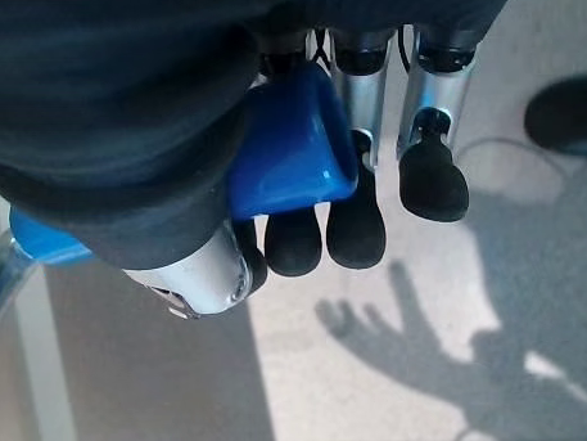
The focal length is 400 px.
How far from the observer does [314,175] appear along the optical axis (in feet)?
0.284

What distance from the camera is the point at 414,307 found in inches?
15.48

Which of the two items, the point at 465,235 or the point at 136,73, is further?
the point at 465,235

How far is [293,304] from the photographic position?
0.421 m

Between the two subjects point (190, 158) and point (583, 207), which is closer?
point (190, 158)

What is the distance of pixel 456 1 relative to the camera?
8.4 cm

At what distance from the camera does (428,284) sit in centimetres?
38.9

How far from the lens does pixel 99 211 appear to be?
6.2 centimetres

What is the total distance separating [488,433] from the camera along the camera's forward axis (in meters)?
0.385

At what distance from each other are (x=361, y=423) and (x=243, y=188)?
39.9 centimetres

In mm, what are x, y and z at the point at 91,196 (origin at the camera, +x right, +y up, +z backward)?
(-30, 4, -62)

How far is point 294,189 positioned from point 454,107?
0.235 feet

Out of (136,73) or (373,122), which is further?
(373,122)

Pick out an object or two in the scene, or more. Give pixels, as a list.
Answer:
- blue handle (289, 153)

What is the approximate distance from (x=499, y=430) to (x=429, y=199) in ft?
1.248

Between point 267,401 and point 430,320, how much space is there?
0.633 feet

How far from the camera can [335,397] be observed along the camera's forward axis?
16.45 inches

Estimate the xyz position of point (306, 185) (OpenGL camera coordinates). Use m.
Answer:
(0.003, 0.007, -0.087)
